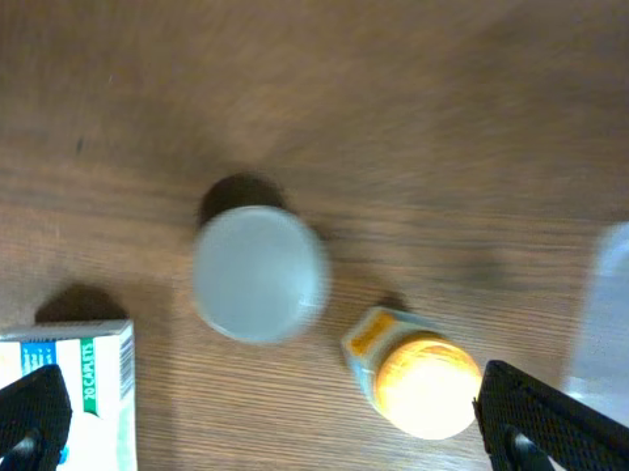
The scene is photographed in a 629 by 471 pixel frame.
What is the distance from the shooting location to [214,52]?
193mm

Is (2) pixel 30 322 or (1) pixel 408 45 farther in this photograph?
(1) pixel 408 45

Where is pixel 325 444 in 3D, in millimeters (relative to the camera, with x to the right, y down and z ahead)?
(5, 104, 212)

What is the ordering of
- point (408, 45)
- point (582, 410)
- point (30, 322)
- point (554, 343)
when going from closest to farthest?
1. point (582, 410)
2. point (30, 322)
3. point (408, 45)
4. point (554, 343)

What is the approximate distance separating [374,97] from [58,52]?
0.147 meters

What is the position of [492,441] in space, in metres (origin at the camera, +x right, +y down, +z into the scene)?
(0.038, 0.044, 0.094)

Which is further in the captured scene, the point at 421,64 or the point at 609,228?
the point at 609,228

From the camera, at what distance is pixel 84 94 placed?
0.605ft

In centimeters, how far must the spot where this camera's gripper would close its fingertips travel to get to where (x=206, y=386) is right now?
12.0

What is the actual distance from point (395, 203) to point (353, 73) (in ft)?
0.214

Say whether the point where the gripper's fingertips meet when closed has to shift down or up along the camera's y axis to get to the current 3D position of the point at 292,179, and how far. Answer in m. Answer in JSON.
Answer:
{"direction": "up", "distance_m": 0.060}

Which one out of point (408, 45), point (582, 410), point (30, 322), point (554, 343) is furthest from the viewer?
point (554, 343)

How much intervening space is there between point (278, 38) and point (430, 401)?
6.66 inches

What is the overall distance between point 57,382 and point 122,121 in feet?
0.446

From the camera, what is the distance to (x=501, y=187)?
22.0 cm

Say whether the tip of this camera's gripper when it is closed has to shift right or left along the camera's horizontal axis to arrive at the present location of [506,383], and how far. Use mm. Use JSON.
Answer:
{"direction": "right", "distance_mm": 48}

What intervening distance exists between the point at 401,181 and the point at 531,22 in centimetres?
10.2

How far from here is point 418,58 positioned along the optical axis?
0.210m

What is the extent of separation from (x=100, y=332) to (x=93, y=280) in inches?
1.25

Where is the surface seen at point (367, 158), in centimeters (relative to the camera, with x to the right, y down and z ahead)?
(2.5, -3.7, 20.8)

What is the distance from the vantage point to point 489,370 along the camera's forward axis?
96mm

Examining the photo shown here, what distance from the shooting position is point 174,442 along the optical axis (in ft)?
0.653

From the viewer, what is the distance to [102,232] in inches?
7.42

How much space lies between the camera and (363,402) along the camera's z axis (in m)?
0.214

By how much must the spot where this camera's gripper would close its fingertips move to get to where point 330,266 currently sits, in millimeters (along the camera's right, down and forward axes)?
(17, -19, 113)

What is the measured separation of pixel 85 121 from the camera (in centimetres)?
18.5
